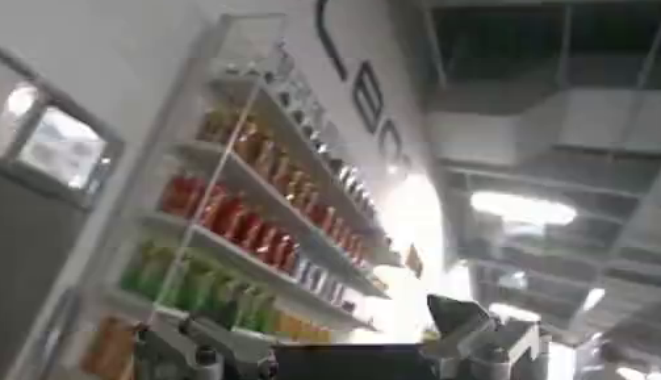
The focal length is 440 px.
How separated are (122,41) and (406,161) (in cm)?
362.5

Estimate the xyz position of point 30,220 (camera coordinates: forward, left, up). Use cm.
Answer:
(58.6, 41.8, -4.2)

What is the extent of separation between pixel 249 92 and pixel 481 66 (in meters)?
3.772

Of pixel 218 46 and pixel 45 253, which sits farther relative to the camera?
pixel 218 46

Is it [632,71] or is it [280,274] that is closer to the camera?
[280,274]

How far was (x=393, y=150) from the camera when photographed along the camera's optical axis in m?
4.365

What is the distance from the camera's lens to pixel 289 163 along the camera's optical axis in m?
2.172

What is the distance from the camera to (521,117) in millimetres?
4449

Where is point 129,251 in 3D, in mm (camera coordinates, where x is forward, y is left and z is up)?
(1655, 783, -240)

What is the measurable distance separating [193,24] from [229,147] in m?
0.615

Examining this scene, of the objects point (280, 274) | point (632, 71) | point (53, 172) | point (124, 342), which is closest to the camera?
point (53, 172)

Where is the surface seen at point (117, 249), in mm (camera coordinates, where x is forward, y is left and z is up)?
(1609, 806, -223)

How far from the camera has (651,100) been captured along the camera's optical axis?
13.040 feet

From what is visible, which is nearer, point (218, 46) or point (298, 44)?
point (218, 46)

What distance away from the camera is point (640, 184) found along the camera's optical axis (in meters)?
5.041

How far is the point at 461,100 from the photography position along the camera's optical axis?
4.779 m

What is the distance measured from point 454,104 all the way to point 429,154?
36.96 inches

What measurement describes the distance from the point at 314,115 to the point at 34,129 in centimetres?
236.8

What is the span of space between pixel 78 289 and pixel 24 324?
1.044 metres

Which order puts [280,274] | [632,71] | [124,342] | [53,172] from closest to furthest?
[53,172] < [124,342] < [280,274] < [632,71]

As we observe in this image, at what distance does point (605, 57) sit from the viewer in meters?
4.198

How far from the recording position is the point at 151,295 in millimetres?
1571

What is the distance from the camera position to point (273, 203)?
2.124m
